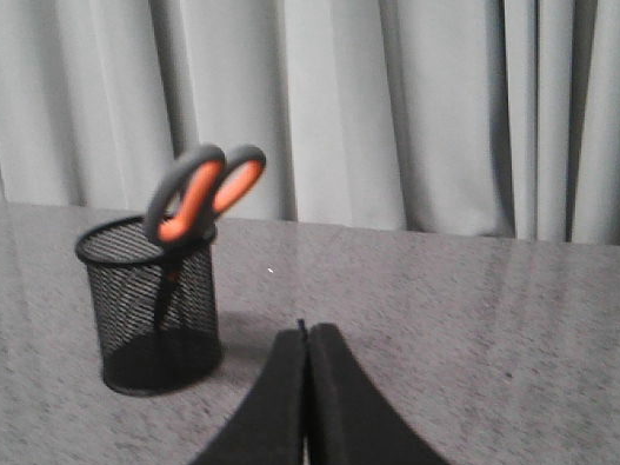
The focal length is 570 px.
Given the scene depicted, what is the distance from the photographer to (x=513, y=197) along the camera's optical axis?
0.623 m

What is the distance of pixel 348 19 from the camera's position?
578 mm

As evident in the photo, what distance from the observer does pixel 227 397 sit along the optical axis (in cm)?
37.1

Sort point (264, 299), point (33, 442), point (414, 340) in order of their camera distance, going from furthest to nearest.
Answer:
point (264, 299) > point (414, 340) > point (33, 442)

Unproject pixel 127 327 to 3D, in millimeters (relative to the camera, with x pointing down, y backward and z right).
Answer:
(58, -357, -112)

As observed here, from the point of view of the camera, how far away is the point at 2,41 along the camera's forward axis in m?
0.721

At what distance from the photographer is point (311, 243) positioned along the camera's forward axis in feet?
1.999

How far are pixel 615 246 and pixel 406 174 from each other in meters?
0.224

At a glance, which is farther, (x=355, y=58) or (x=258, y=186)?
(x=258, y=186)

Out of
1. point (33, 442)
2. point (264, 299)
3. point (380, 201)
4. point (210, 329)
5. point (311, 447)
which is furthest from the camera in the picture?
point (380, 201)

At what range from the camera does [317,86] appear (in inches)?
24.32

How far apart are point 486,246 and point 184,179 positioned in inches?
14.61

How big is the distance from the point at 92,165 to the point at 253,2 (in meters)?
0.323

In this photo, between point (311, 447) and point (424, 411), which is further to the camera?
point (424, 411)

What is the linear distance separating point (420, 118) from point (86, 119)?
17.26 inches

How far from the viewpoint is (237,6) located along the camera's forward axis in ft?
2.046

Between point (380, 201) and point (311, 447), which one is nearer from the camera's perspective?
point (311, 447)

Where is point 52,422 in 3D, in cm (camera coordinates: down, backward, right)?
(11.4, -35.5, -15.6)

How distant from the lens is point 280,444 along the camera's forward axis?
7.4cm

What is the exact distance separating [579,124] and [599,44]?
79 mm

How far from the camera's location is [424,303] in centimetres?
47.7

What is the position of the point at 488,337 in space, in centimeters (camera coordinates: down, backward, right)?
(7.6, -42.4, 13.0)

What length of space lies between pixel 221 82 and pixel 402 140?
0.710 ft
